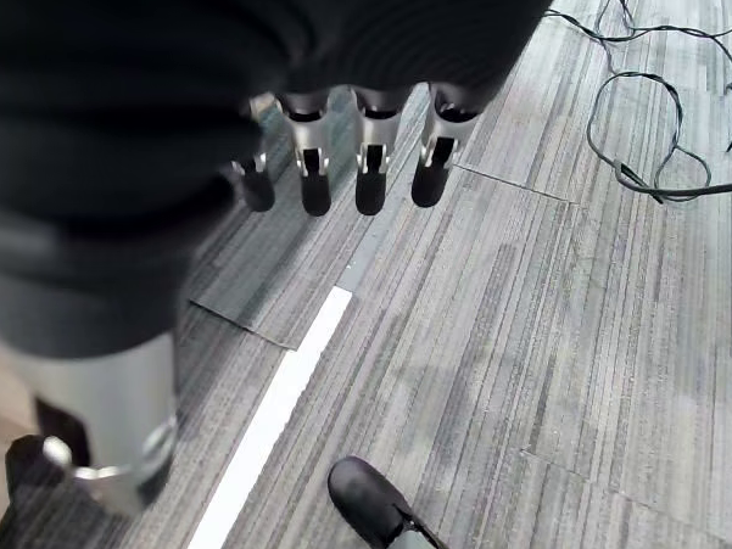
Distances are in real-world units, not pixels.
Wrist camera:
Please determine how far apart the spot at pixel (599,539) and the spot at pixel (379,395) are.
About 35.1 cm
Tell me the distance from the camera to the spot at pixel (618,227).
About 72.0 cm
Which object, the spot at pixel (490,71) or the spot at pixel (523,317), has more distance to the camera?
The spot at pixel (523,317)
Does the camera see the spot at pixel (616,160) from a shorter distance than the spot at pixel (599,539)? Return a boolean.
False
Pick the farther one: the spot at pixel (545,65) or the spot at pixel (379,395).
The spot at pixel (545,65)
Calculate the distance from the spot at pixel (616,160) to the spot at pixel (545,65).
About 30.4 cm
